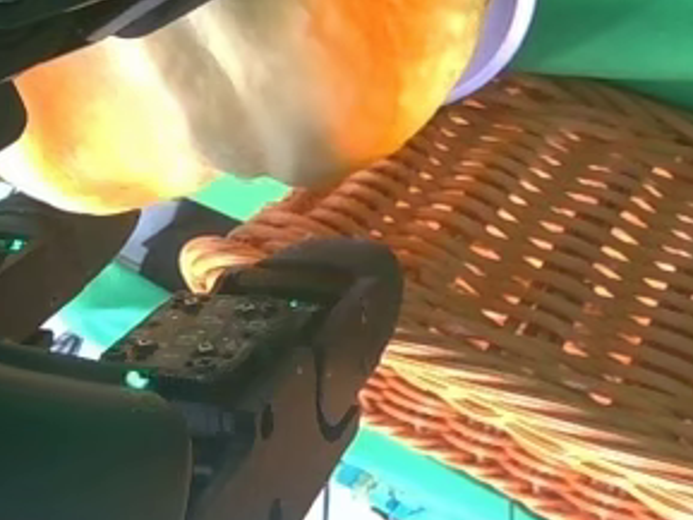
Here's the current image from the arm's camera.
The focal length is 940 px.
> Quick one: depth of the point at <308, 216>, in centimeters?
20.3 cm.
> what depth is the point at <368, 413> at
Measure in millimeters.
331 mm.
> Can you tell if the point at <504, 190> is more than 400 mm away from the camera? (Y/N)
N.
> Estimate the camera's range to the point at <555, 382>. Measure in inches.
7.5 in.
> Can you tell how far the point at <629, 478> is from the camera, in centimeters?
18.6 cm.
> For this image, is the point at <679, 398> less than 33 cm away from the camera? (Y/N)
Y.
